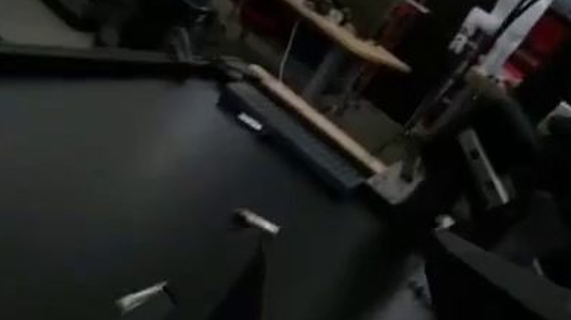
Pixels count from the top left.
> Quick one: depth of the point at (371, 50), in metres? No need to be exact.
2.74 m
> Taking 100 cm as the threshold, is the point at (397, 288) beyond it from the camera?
nope
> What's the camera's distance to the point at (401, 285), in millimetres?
498 mm
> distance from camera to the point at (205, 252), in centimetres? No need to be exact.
38 cm
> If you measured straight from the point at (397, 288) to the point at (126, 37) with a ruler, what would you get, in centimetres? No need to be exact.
235 cm
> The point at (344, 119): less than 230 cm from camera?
nope
